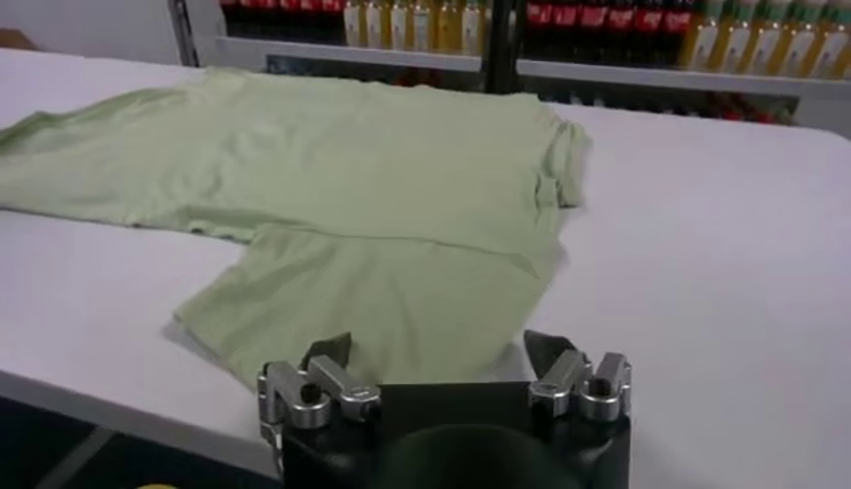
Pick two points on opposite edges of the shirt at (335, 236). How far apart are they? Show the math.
Actual size ~ 43.4 cm
Edges: (14, 209), (558, 255)
Size in pixels = sqrt((558 - 14)**2 + (255 - 209)**2) = 546 px
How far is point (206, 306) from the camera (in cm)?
26.3
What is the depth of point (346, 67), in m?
1.59
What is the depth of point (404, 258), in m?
0.31
